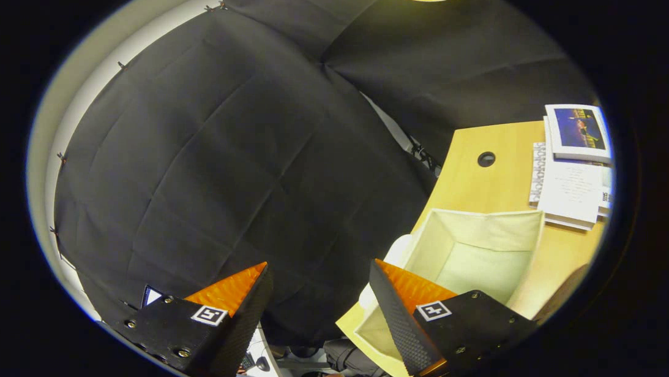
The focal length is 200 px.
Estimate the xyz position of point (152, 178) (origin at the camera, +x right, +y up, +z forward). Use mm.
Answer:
(-661, 40, 507)

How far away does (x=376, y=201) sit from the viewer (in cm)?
89.2

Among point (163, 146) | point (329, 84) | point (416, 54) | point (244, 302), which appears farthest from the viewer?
point (329, 84)

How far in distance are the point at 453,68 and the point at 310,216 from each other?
2.632ft

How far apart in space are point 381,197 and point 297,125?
50.8cm

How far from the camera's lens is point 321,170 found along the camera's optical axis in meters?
0.793

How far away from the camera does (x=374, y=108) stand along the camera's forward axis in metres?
0.878

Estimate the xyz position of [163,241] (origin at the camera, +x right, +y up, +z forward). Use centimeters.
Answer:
(-65.2, -24.0, 53.7)

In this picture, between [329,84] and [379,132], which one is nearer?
[329,84]

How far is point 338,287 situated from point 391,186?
617mm

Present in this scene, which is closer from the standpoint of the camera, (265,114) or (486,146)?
(486,146)

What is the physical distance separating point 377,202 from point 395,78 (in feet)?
1.985

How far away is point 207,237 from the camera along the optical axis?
2.019ft

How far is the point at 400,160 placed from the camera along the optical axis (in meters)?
0.917

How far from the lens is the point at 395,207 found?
36.76 inches

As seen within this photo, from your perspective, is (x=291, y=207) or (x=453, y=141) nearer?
(x=453, y=141)

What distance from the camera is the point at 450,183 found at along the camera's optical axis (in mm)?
524

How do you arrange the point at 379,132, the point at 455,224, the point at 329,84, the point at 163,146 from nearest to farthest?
the point at 455,224 < the point at 163,146 < the point at 329,84 < the point at 379,132

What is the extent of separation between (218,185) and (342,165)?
19.33 inches

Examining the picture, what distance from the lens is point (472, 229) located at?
0.268 meters

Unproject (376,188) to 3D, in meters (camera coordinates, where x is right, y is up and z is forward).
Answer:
(0.188, 0.000, 0.882)

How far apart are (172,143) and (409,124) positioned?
97.2 cm

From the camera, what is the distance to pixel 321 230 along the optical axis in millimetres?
821
